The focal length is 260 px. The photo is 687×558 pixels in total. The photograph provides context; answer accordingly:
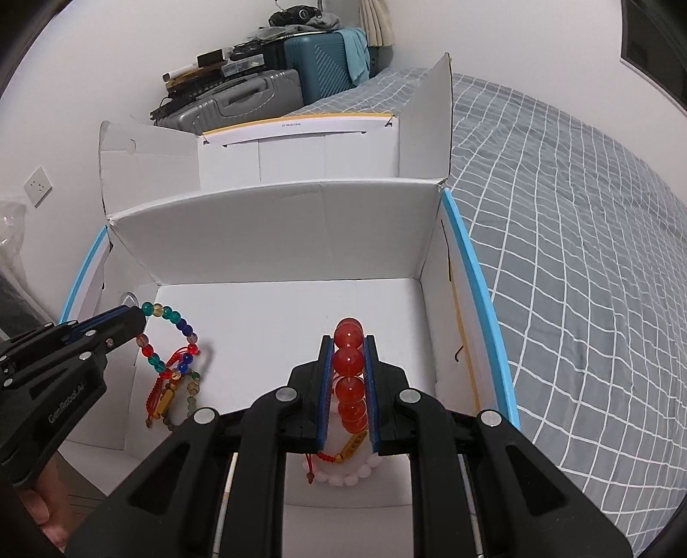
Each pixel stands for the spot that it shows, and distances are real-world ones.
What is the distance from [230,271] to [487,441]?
27.5cm

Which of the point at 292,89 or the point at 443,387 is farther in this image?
the point at 292,89

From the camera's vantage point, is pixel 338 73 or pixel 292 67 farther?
pixel 338 73

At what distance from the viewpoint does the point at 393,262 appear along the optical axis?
0.841ft

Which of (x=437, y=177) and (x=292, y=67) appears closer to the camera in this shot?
(x=437, y=177)

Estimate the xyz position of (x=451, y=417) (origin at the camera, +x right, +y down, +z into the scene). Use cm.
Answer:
(3.1, 4.2, 7.0)

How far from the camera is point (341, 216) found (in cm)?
21.1

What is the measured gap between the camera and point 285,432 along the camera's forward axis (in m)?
0.063

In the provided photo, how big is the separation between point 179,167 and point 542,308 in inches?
21.15

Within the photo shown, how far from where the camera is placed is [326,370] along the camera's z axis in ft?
0.298

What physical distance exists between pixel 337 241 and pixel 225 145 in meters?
0.311

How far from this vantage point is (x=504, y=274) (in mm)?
276

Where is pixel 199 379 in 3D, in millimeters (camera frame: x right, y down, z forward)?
(-148, 97, 215)

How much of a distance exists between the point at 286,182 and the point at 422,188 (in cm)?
10.3

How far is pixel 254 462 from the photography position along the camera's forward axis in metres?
0.046

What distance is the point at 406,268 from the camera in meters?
0.266

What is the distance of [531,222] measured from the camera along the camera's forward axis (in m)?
0.338
